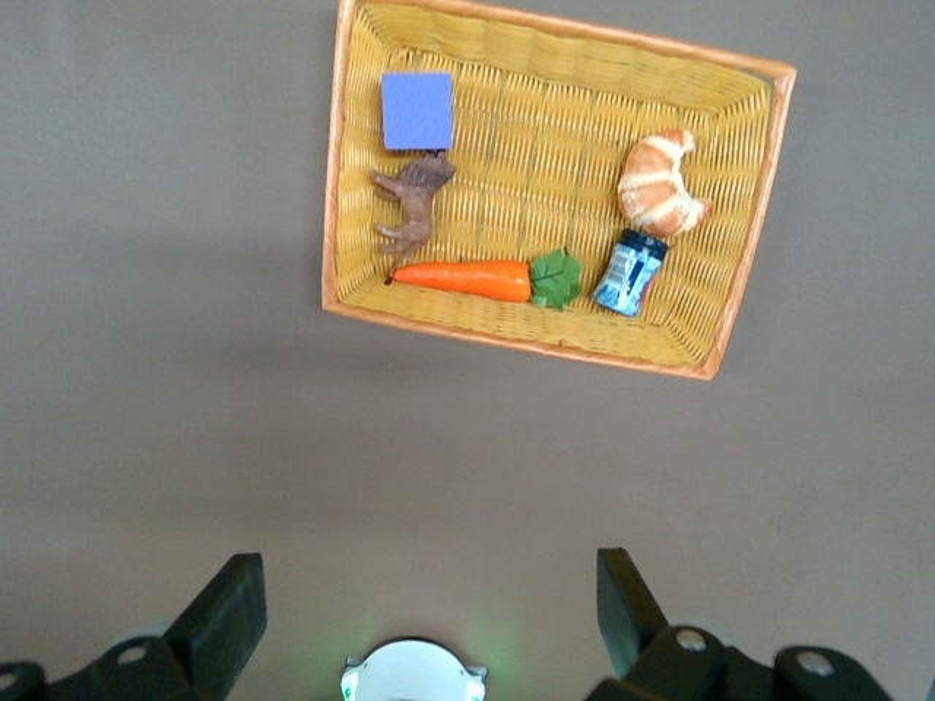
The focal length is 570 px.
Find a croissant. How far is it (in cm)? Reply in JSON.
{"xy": [658, 203], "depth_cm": 52.2}
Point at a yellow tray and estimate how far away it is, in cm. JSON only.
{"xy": [557, 95], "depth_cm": 53.9}
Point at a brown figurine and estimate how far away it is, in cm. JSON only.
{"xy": [417, 183], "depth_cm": 53.5}
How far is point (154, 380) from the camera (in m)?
0.620
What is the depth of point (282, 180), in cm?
56.4
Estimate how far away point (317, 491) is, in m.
0.652
